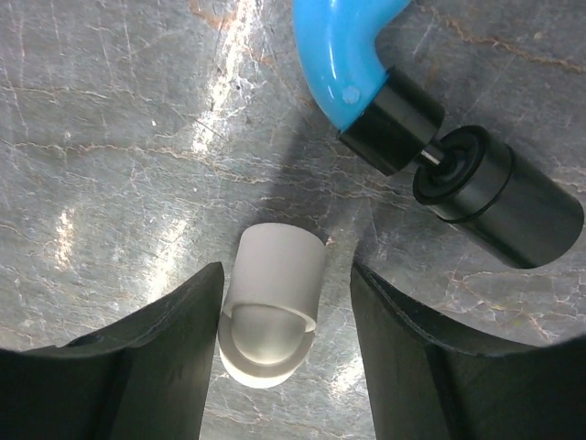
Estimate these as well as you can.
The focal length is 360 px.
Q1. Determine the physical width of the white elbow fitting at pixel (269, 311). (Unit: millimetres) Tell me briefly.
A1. The real-world width of the white elbow fitting at pixel (269, 311) is close to 33 mm.

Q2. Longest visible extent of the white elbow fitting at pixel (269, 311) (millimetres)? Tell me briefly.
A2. At its longest, the white elbow fitting at pixel (269, 311) measures roughly 63 mm.

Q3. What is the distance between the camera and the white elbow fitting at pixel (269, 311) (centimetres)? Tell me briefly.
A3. The white elbow fitting at pixel (269, 311) appears at a camera distance of 12.3 cm.

